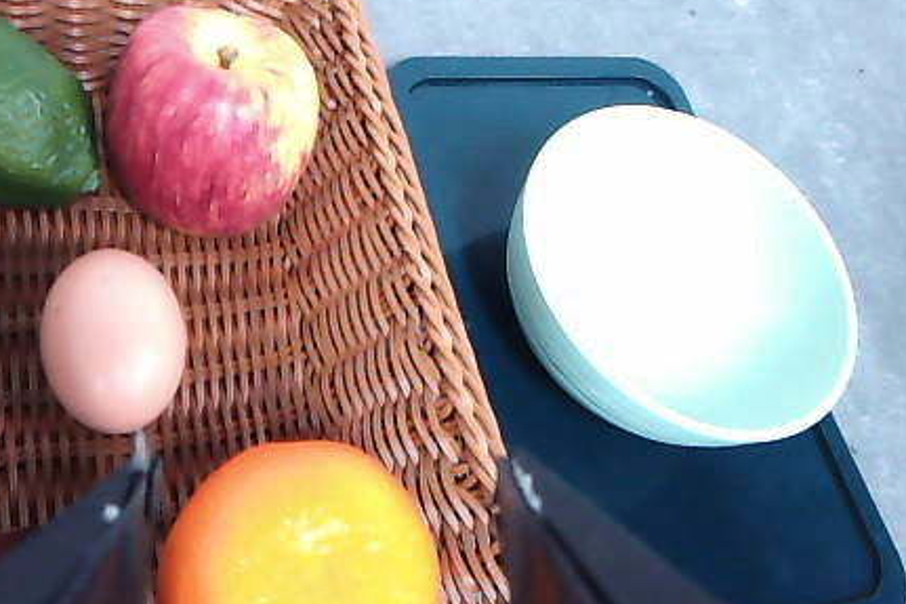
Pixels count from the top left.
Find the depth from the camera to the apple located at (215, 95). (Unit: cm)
29.6 cm.
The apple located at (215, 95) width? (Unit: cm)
6.8 cm.
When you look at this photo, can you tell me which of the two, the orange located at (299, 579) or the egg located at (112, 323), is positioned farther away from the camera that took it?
The egg.
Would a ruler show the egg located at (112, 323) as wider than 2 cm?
Yes.
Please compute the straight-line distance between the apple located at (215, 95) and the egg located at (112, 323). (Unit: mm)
76 mm.
